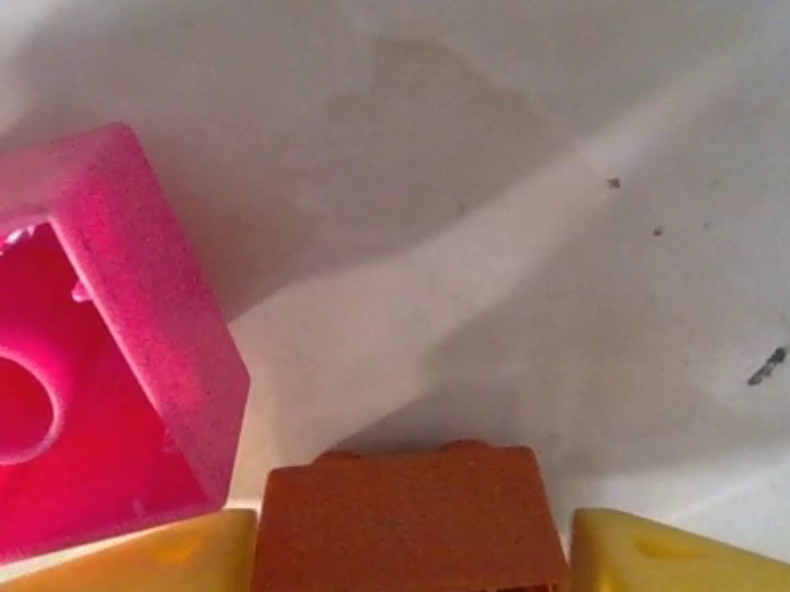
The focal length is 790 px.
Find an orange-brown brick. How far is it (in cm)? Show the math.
Position in the image: (397, 533)
Opposite edges: (252, 581), (565, 581)
Apparent size = 565 - 252 = 313 px
True size ~ 3.2 cm
Depth = focal length * true size / apparent size = 790 * 3.2 / 313 = 8.1 cm
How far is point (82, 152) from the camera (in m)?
0.070
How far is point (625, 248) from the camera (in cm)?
8.7
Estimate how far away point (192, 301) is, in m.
0.077
